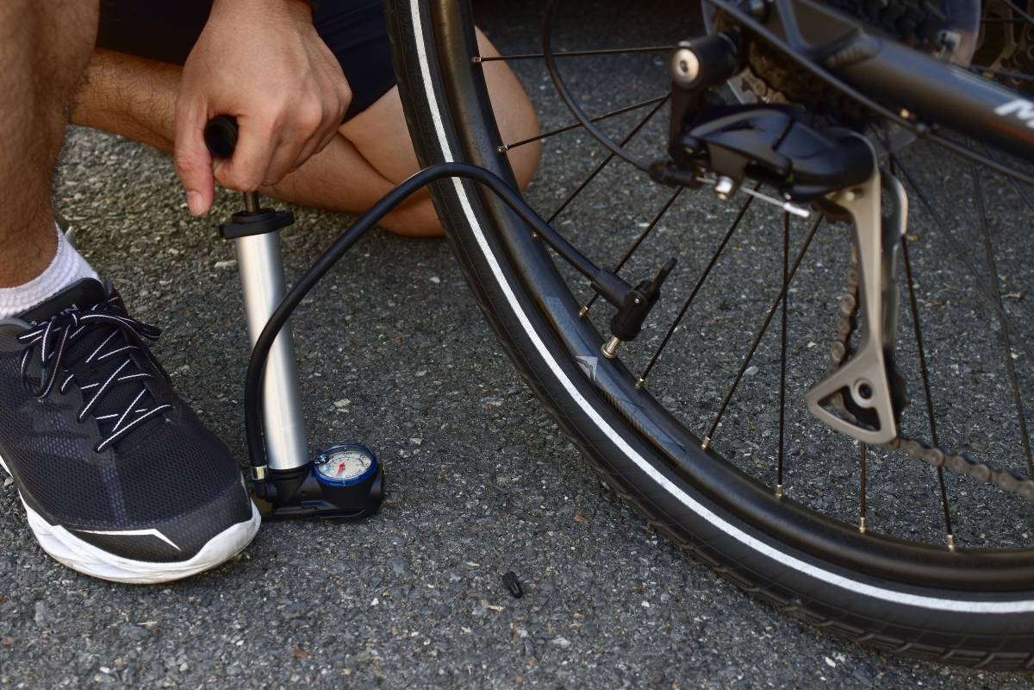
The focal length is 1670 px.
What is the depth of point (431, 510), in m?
1.086
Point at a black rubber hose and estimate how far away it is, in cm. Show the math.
Location: (350, 240)
Edges: (247, 373), (511, 191)
Apparent size = √((511 − 247)² + (373 − 191)²) = 321 px
Real size ≈ 19.2 cm
Depth = focal length × real size / apparent size = 1670 × 19.2 / 321 = 99.9 cm
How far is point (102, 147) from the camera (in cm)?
154.1
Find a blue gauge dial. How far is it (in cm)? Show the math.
Location: (345, 465)
Edges: (312, 468), (376, 460)
Apparent size = √((376 − 312)² + (468 − 460)²) = 64 px
Real size ≈ 4.1 cm
Depth = focal length × real size / apparent size = 1670 × 4.1 / 64 = 107.0 cm
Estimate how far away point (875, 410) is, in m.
0.874
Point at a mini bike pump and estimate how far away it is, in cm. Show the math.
Location: (279, 379)
Edges: (217, 118), (322, 518)
Apparent size = √((322 − 217)² + (518 − 118)²) = 414 px
Real size ≈ 25.8 cm
Depth = focal length × real size / apparent size = 1670 × 25.8 / 414 = 104.1 cm
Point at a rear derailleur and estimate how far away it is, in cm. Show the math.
Location: (822, 186)
Edges: (704, 37), (896, 435)
Apparent size = √((896 − 704)² + (435 − 37)²) = 442 px
Real size ≈ 22.6 cm
Depth = focal length × real size / apparent size = 1670 × 22.6 / 442 = 85.4 cm
